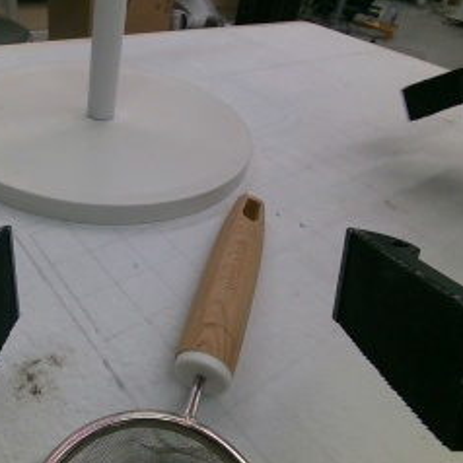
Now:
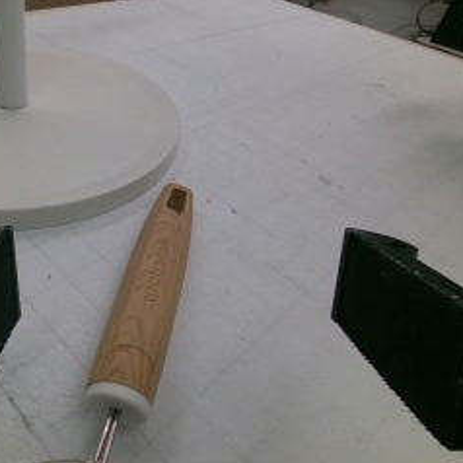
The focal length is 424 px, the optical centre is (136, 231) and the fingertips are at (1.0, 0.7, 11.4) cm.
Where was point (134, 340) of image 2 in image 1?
[219, 320]
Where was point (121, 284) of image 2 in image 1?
[199, 277]
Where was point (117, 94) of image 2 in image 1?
[194, 113]
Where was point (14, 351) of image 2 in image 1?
[107, 324]
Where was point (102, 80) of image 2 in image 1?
[180, 100]
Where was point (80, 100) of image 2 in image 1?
[161, 116]
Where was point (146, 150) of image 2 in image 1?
[221, 164]
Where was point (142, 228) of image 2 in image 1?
[219, 231]
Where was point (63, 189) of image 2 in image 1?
[148, 192]
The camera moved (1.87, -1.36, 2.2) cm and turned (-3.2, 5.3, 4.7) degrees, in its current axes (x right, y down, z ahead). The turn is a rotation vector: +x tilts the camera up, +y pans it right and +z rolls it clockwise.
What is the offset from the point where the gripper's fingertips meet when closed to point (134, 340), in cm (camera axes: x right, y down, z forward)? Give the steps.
Match in image 1: (219, 320)
Lens distortion: small
Without the rotation = (219, 320) rotated by (3.2, -5.3, -4.7) degrees = (184, 289)
Parallax in y = 289 − 340 = -51 px
Pixels from centre = 289 − 231 = 58 px
Depth = (focal length × move down − pixels from centre × move ahead) / parallax = (424 × (-1.36) − 58 × 2.2) / (-51) = (-576.64 − 127.6) / (-51) = -704.24 / (-51) = 13.8 cm
Right of the camera = (x − centre x) × depth / focal length = (134 − 136) × 13.8 / 424 = -0.1 cm
Down from the camera = (y − centre y) × depth / focal length = (340 − 231) × 13.8 / 424 = 3.5 cm
Offset = (right, down, depth) − fingertips = (-0.1, 3.5, 13.8) − (1.0, 0.7, 11.4) = (-1.1, 2.8, 2.4) cm
Between the fingers? no
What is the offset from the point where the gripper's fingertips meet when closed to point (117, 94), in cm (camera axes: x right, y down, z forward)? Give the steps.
Match in image 1: (194, 113)
Lens distortion: small
Without the rotation = (194, 113) rotated by (3.2, -5.3, -4.7) degrees = (144, 85)
Parallax in x = 144 − 117 = 27 px
Pixels from centre = 144 − 136 = 8 px
Depth = (focal length × move right − pixels from centre × move ahead) / parallax = (424 × 1.87 − 8 × 2.2) / 27 = (792.88 − 17.6) / 27 = 775.28 / 27 = 28.7 cm
Right of the camera = (x − centre x) × depth / focal length = (117 − 136) × 28.7 / 424 = -1.3 cm
Down from the camera = (y − centre y) × depth / focal length = (94 − 231) × 28.7 / 424 = -9.3 cm
Offset = (right, down, depth) − fingertips = (-1.3, -9.3, 28.7) − (1.0, 0.7, 11.4) = (-2.3, -10.0, 17.3) cm
Between the fingers? no
